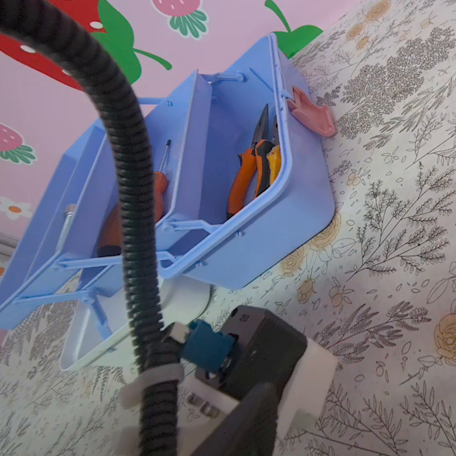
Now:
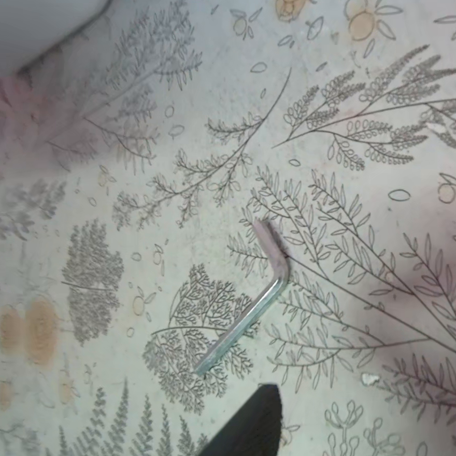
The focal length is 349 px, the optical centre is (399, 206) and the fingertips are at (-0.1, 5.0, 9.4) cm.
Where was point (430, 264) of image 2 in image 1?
[376, 410]
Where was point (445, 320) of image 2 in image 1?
[386, 440]
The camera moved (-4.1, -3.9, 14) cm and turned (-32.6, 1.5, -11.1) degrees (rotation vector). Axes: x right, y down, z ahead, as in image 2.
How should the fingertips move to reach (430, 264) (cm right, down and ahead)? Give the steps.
In image 1: (376, 410)
Lens distortion: small, but non-square pixels can throw off triangulation
Depth by eye ≈ 11.3 cm
Right of the camera = (x - centre x) · depth / focal length = (430 - 399) · 11.3 / 349 = 1.0 cm
Down from the camera = (y - centre y) · depth / focal length = (264 - 206) · 11.3 / 349 = 1.9 cm
From the fingertips = (right, down, depth) - fingertips = (1.0, 1.9, 11.3) - (-0.1, 5.0, 9.4) = (1.1, -3.1, 1.9) cm
Between the fingers? no
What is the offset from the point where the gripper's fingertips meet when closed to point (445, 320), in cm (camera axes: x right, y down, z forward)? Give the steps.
In image 1: (386, 440)
Lens distortion: small, but non-square pixels can throw off triangulation
Depth by eye ≈ 11.0 cm
Right of the camera ≈ 1.4 cm
Down from the camera ≈ 3.4 cm
From the fingertips = (right, down, depth) - fingertips = (1.4, 3.4, 11.0) - (-0.1, 5.0, 9.4) = (1.5, -1.6, 1.6) cm
Between the fingers? no
